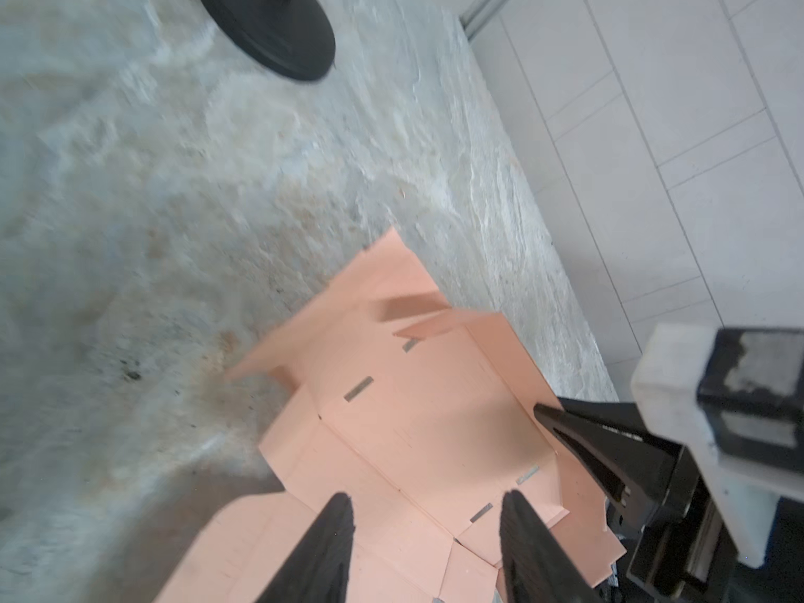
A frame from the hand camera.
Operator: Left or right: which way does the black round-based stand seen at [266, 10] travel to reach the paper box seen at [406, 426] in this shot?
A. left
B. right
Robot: B.
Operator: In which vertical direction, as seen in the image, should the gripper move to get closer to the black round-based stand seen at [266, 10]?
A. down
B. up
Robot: B.
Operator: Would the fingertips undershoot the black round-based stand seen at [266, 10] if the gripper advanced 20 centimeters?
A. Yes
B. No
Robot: A.
